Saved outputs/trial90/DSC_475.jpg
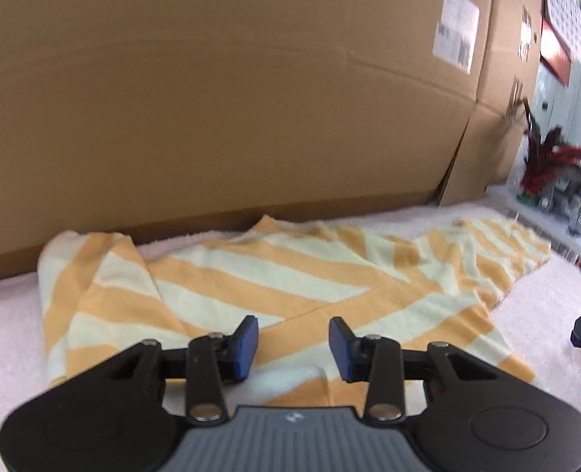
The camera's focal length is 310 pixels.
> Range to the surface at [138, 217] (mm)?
210
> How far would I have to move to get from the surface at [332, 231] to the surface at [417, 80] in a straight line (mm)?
170
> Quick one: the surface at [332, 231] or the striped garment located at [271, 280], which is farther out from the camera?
surface at [332, 231]
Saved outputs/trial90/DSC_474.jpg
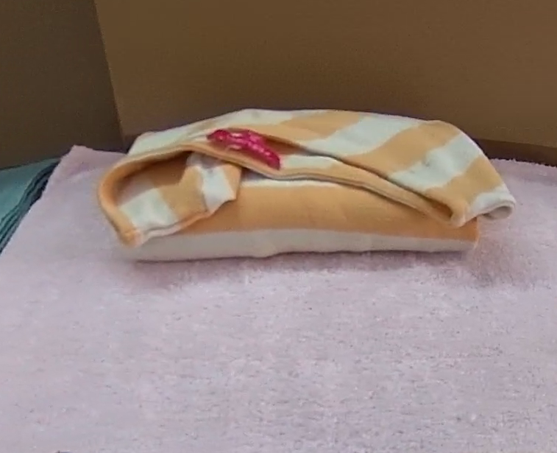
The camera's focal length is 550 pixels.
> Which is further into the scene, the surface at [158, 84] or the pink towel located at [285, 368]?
surface at [158, 84]
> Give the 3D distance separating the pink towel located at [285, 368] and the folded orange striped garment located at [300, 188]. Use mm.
100
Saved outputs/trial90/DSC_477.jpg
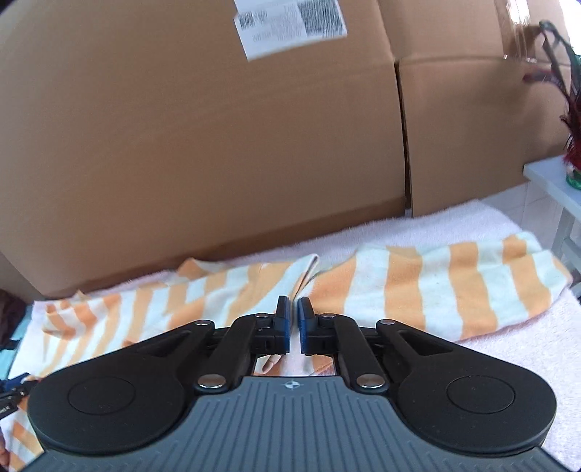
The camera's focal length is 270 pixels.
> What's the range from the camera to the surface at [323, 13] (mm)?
150
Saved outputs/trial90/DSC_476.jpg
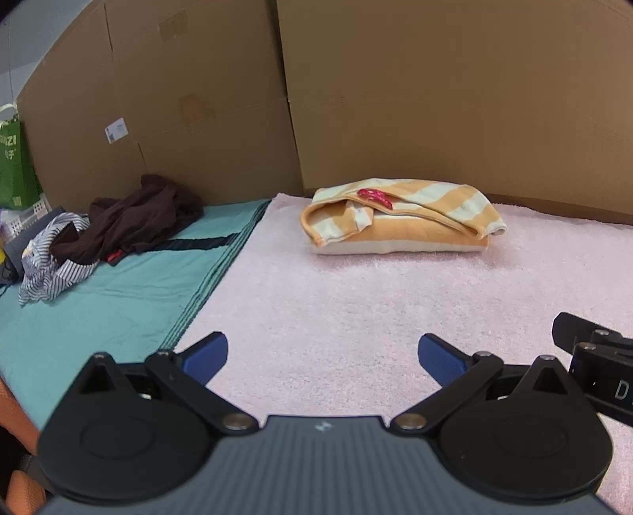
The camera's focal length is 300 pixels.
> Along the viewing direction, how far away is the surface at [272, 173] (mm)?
464
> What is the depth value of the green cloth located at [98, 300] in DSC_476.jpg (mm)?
320
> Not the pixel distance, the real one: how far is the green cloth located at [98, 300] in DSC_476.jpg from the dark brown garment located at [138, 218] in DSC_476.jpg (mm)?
162
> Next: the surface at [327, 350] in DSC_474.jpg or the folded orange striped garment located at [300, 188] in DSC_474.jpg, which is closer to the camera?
surface at [327, 350] in DSC_474.jpg
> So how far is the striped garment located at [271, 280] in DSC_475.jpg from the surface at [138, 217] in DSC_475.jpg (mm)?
111
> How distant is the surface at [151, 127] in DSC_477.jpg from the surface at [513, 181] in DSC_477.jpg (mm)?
403
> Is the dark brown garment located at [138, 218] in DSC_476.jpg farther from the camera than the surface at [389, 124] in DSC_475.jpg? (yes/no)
yes
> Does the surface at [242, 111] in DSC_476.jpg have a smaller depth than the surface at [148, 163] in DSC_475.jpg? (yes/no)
no
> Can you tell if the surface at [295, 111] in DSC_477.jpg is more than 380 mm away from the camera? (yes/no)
no
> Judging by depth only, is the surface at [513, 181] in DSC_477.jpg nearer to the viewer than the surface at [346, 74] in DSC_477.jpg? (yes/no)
no
